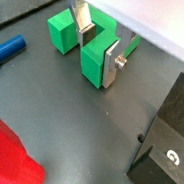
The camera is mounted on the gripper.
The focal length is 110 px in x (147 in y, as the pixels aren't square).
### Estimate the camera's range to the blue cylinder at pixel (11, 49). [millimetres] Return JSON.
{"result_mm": 166}

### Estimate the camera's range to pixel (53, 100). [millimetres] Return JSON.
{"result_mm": 138}

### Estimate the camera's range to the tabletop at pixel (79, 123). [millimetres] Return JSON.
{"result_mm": 124}

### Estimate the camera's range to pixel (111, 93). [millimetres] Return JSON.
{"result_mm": 142}

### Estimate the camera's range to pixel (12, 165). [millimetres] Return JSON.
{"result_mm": 55}

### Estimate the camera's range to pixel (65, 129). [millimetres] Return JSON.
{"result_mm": 121}

